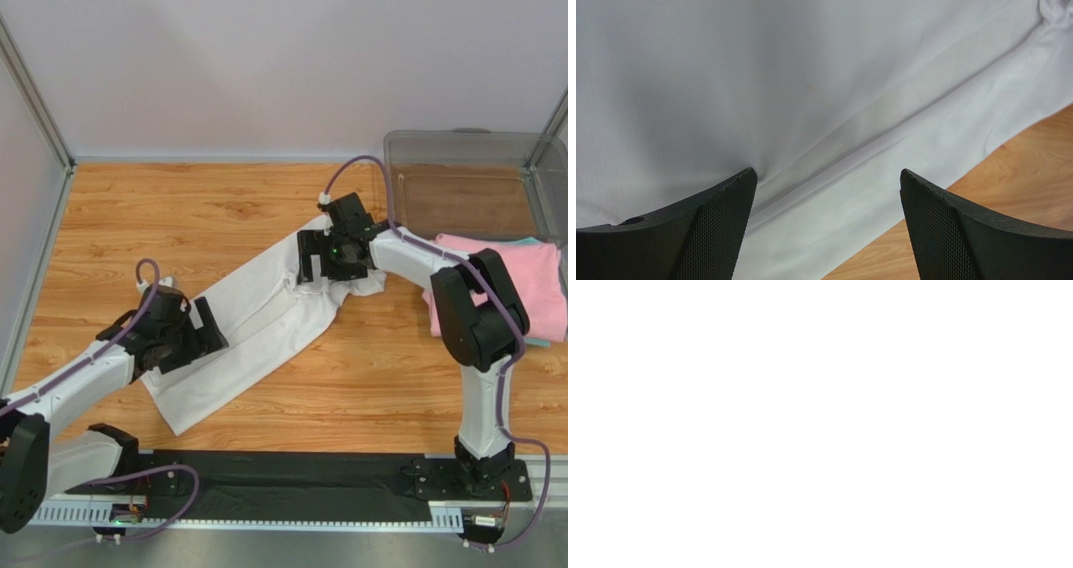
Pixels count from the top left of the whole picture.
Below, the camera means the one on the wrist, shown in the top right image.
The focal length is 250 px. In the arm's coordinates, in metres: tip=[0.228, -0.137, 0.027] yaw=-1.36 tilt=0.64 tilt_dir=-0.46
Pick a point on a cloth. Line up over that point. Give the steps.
Cloth: pixel (809, 87)
Spot straight below the gripper: (812, 159)
Gap right in the image ≈ -0.003 m
Gap up in the image ≈ 0.048 m
Image right, in the arm's axes = (cos(yaw), sin(yaw)) = (cos(-1.36), sin(-1.36)) = (0.209, -0.978)
Image up, in the arm's axes = (-sin(yaw), cos(yaw)) = (0.978, 0.209)
Move = gap right * image right + gap up * image up = -0.003 * (0.209, -0.978) + 0.048 * (0.978, 0.209) = (0.046, 0.013) m
New position = tip + move = (0.228, -0.137) + (0.046, 0.013) = (0.274, -0.124) m
Length of the move = sqrt(0.046^2 + 0.013^2) = 0.048 m
Lined up before moving (within 0.02 m)? 0.048 >= 0.02, so no
